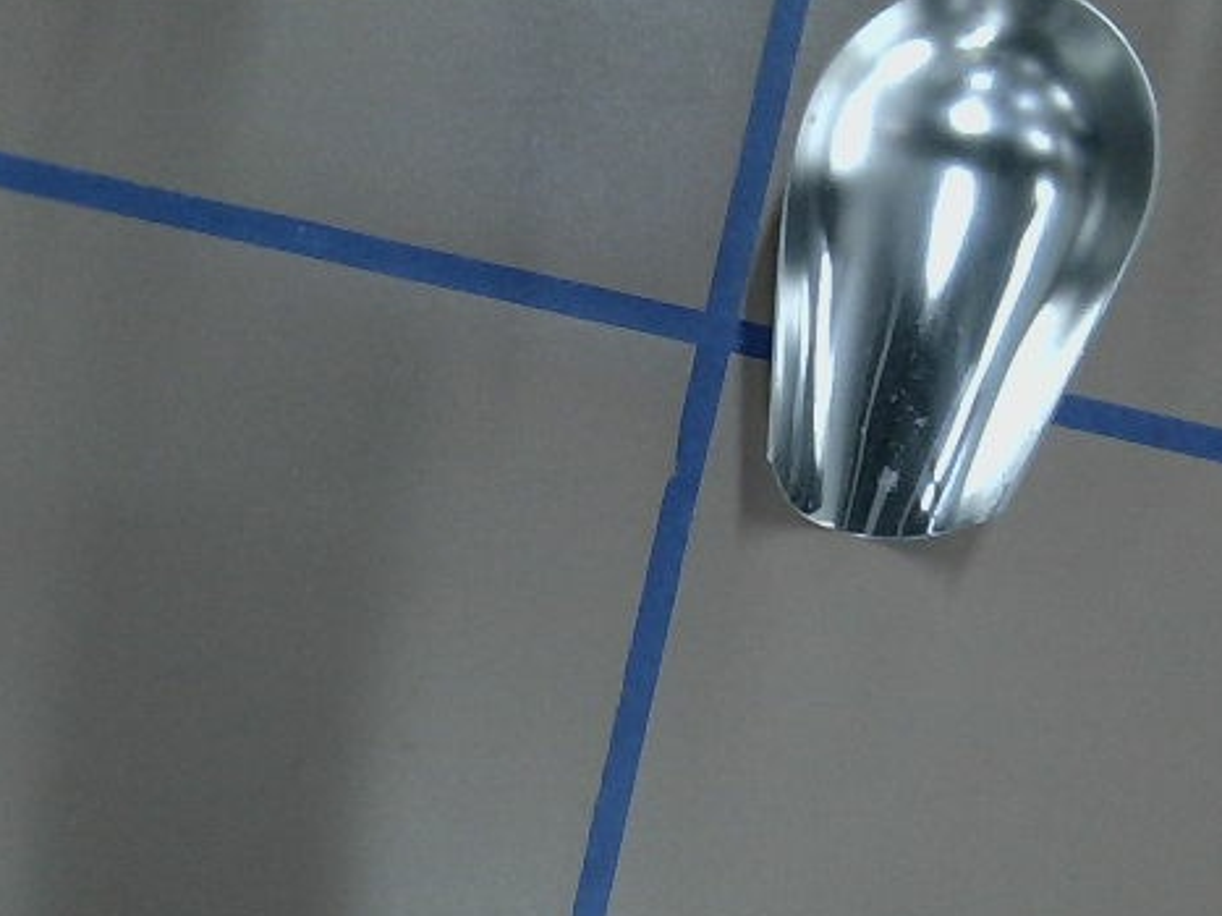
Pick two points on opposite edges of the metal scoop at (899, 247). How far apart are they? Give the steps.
True span ≈ 9.2 cm
Edge pixels: (782, 218), (1112, 300)
Apparent span = √((1112 - 782)² + (300 - 218)²) = 340 px
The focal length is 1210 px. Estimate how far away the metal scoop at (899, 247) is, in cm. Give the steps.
Distance from the camera = focal length · true span / apparent span = 1210 · 9.2 / 340 = 32.7 cm
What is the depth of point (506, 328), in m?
0.350
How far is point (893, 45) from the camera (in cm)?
31.5
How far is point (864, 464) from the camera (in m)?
0.340
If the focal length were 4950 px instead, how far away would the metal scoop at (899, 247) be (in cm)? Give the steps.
Distance from the camera = focal length · true span / apparent span = 4950 · 9.2 / 340 = 133.9 cm
